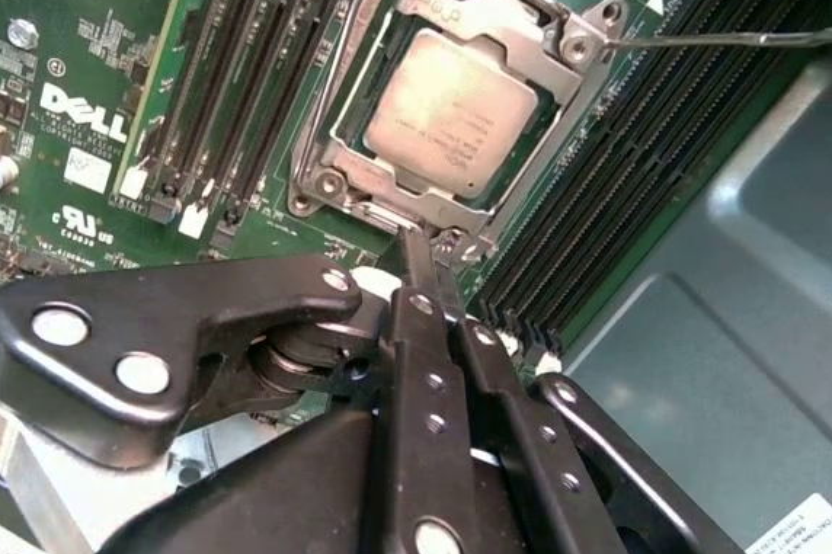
A grasp on the cpu at 451,111 requires a jaw opening of about 43 mm.
The camera sees the cpu at 451,111 at a depth of 170 mm.
The green motherboard at 67,147 has a depth from the camera of 181 mm.
